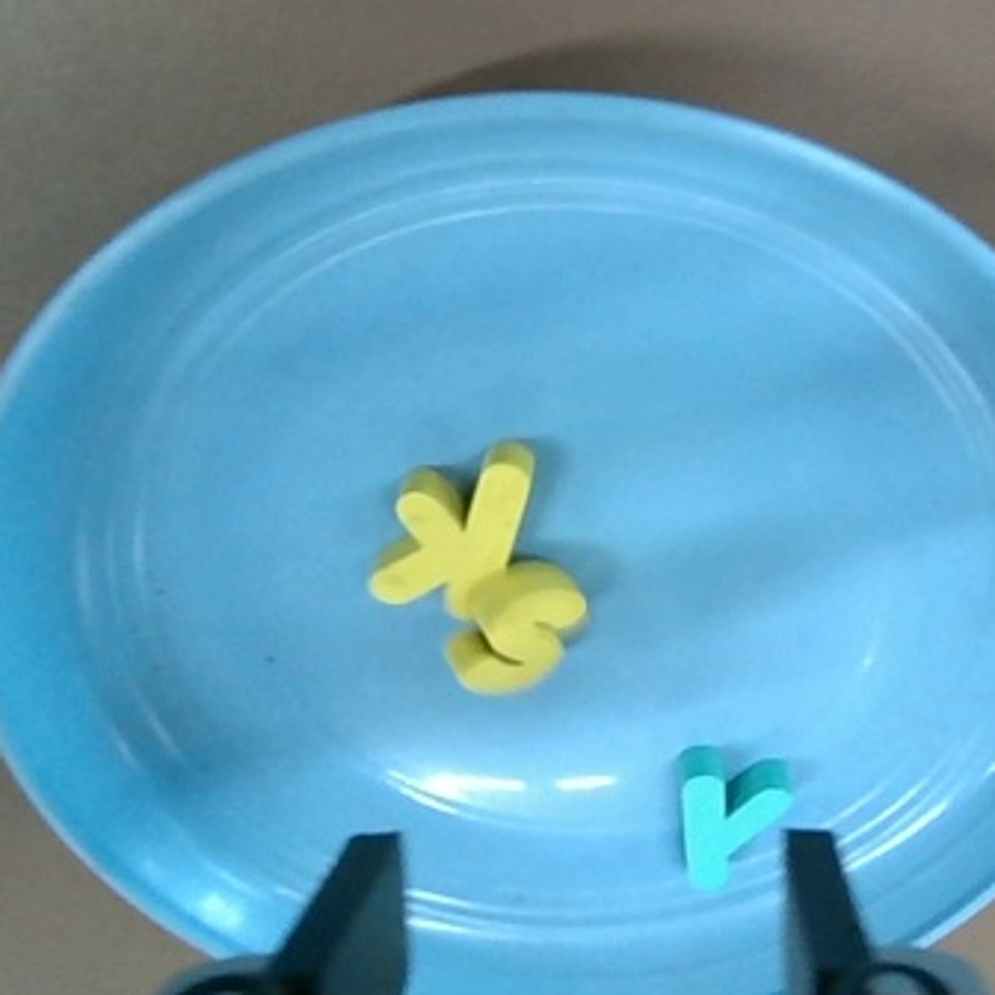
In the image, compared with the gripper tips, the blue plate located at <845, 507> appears higher.
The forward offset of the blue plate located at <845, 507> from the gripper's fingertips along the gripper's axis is 4.1 cm.
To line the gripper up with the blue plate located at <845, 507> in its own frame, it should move 4.1 cm right and 5.0 cm up.
